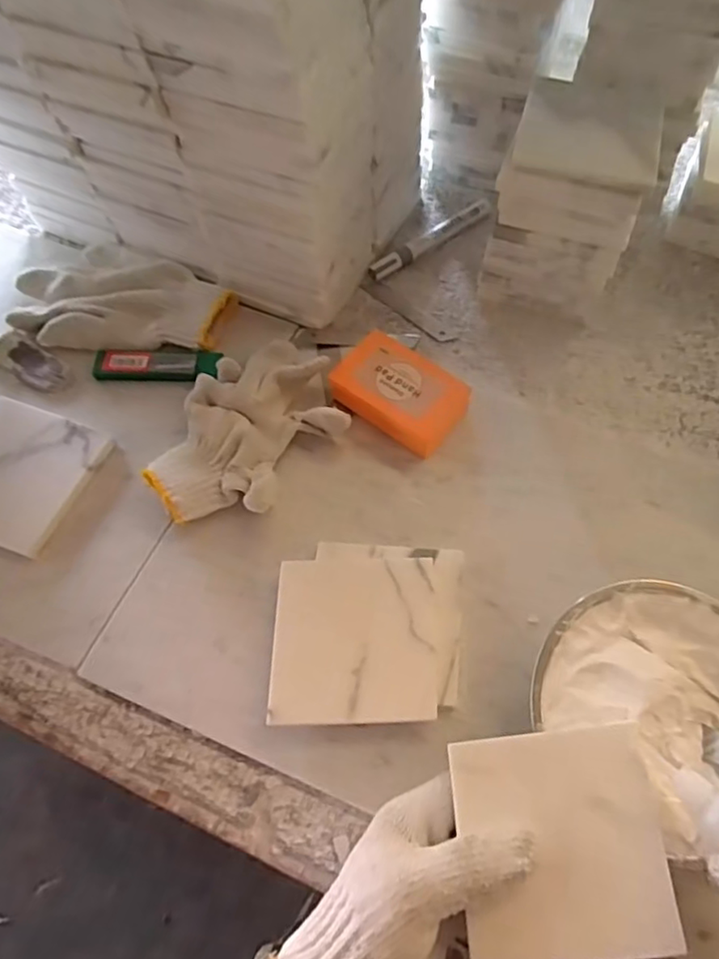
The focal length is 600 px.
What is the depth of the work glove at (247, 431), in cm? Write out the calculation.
Edge pixels: (170, 517), (330, 357)
True size ~ 16.6 cm
Apparent size = sqrt((330 - 170)**2 + (517 - 357)**2) = 226 px
Distance = focal length * true size / apparent size = 600 * 16.6 / 226 = 44.1 cm
